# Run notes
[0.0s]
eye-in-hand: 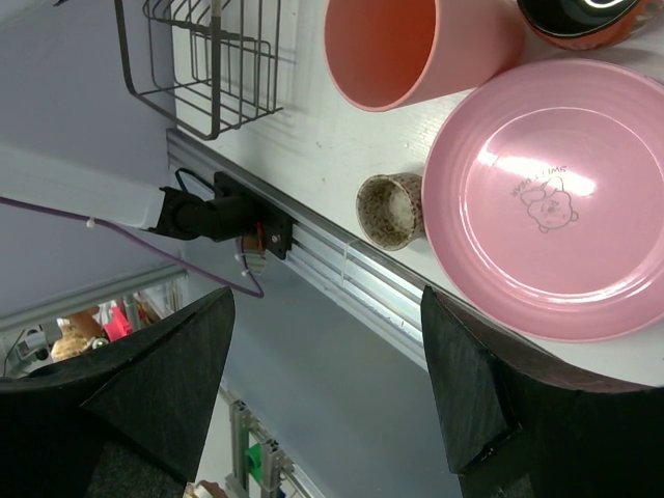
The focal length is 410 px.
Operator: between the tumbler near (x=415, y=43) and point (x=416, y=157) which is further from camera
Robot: Point (x=416, y=157)
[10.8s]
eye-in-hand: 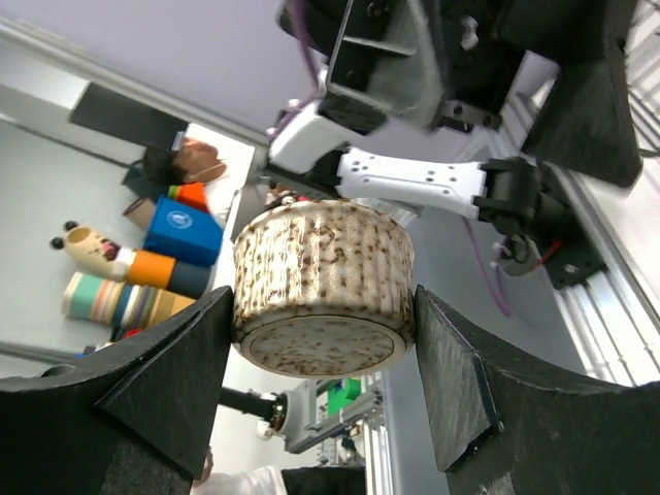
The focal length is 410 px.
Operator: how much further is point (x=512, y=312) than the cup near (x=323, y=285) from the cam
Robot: 481 millimetres
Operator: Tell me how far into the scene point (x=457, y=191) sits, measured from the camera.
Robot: 520 millimetres
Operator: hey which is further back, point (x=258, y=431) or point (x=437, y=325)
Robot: Point (x=258, y=431)
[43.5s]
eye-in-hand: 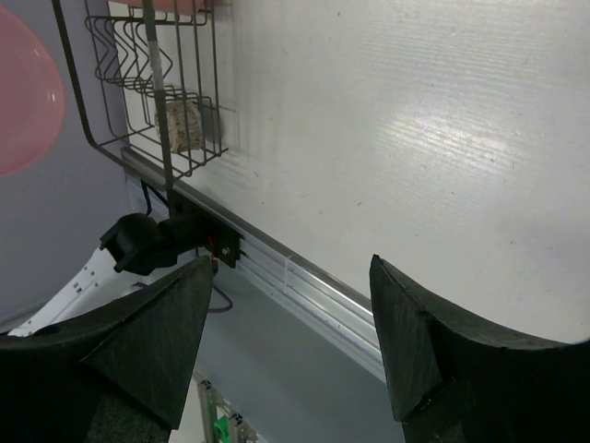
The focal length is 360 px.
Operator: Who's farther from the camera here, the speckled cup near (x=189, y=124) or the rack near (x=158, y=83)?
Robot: The speckled cup
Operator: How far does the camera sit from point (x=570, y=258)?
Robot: 262 millimetres
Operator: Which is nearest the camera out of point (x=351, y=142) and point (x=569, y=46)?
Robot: Point (x=569, y=46)
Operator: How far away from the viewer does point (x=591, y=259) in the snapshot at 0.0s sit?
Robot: 291 millimetres
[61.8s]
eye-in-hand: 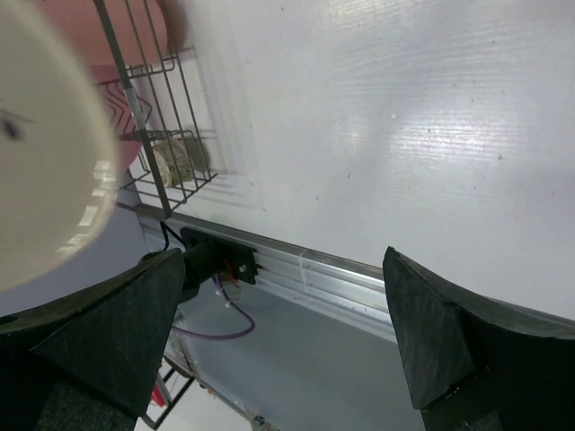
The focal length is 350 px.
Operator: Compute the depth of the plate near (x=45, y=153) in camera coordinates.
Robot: 168 millimetres
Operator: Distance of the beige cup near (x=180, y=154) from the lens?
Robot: 509 millimetres
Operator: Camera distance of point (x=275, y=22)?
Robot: 358 millimetres
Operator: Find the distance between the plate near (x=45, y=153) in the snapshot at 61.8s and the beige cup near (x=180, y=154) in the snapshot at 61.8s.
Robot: 349 millimetres
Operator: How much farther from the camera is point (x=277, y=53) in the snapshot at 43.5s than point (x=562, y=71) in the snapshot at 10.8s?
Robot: 181 millimetres
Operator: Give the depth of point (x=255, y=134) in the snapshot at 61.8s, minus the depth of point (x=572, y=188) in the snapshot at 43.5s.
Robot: 200 millimetres
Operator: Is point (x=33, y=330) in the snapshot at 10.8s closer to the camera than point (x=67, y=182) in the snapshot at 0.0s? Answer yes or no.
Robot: No
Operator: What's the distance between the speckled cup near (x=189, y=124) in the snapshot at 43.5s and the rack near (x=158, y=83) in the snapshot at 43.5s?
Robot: 110 millimetres
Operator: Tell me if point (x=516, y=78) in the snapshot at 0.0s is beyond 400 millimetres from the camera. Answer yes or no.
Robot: No
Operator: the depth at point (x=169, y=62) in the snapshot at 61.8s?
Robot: 498 millimetres
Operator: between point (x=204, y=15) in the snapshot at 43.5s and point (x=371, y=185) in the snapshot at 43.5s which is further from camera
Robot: Point (x=204, y=15) in the snapshot at 43.5s
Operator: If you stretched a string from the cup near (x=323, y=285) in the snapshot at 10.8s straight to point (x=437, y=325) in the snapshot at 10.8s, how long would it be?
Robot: 35 millimetres
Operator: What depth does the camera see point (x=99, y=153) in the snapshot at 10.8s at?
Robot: 2885 millimetres
